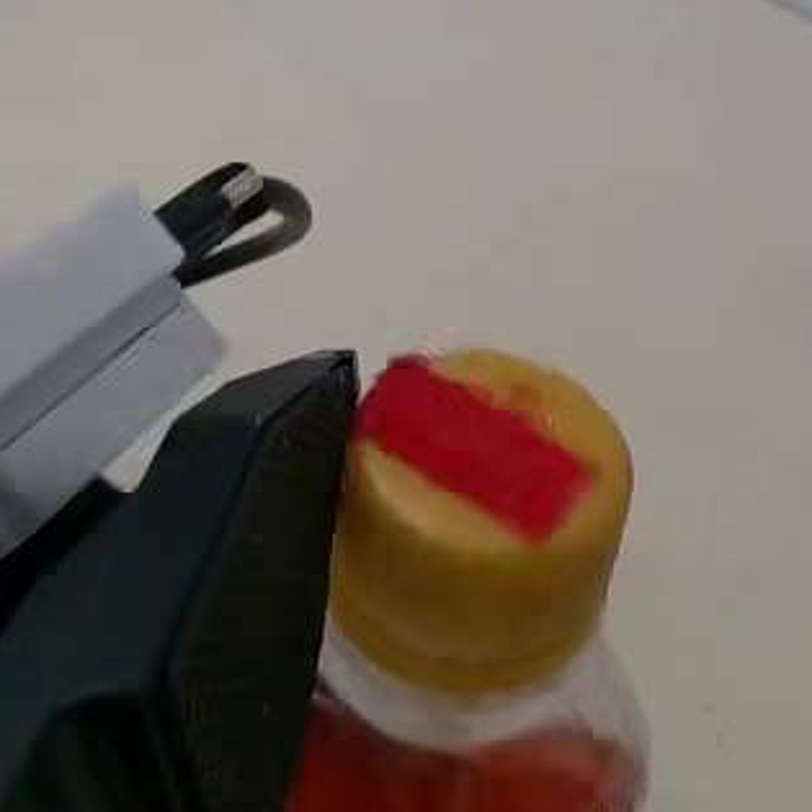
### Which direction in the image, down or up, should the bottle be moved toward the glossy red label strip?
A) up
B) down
A) up

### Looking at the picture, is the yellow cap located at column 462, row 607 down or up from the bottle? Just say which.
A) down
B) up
B) up

